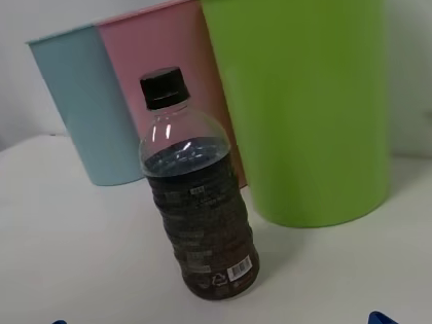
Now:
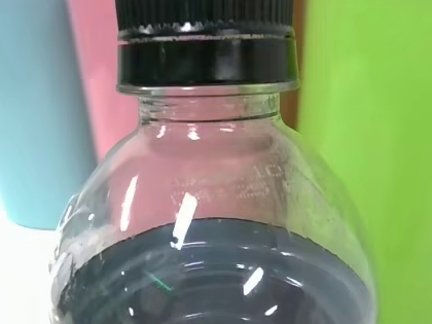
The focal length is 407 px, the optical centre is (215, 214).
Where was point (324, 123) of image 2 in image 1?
[221, 70]
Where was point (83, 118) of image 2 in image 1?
[128, 109]
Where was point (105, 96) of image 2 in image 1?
[129, 86]
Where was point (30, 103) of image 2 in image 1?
[96, 105]
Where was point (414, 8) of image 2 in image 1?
[224, 11]
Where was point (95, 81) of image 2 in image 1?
[123, 80]
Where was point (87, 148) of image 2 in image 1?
[133, 127]
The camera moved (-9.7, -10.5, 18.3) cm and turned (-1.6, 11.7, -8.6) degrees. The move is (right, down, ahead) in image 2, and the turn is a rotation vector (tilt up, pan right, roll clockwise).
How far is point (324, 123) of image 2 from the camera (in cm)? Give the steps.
In image 1: (221, 70)
Lens distortion: small
With the camera's turn undone = (221, 70) rotated by (1.6, -11.7, 8.6) degrees = (160, 51)
Disparity in x = 160 − 324 = -164 px
Pixels from centre = 160 − 215 = -55 px
Depth = (focal length × move right − pixels from centre × move ahead) / disparity = (407 × (-9.7) − (-55) × 18.3) / (-164) = (-3947.9 − (-1006.5)) / (-164) = -2941.4 / (-164) = 17.9 cm
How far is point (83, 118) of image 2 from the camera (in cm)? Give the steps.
In image 1: (128, 109)
Lens distortion: small
With the camera's turn undone = (128, 109) rotated by (1.6, -11.7, 8.6) degrees = (54, 70)
Disparity in y = 70 − 118 = -48 px
Pixels from centre = 70 − 214 = -144 px
Depth = (focal length × move down − pixels from centre × move ahead) / disparity = (407 × (-10.5) − (-144) × 18.3) / (-48) = (-4273.5 − (-2635.2)) / (-48) = -1638.3 / (-48) = 34.1 cm
